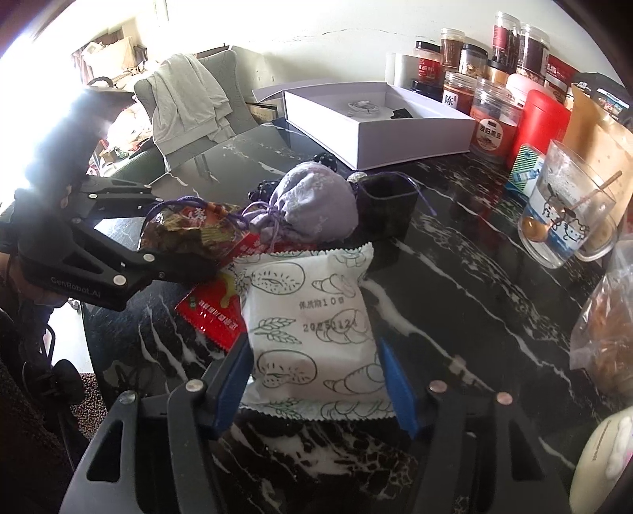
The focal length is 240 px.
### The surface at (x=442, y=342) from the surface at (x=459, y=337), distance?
0.6 inches.

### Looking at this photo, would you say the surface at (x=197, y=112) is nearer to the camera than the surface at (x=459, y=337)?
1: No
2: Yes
1

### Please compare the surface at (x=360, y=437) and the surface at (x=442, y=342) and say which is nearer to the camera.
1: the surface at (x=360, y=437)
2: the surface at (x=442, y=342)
1

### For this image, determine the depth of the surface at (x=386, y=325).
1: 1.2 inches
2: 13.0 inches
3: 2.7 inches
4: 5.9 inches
4

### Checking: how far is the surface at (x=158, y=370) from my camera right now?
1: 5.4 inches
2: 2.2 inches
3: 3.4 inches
1

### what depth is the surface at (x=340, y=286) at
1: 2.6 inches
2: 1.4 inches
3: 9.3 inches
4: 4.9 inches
4

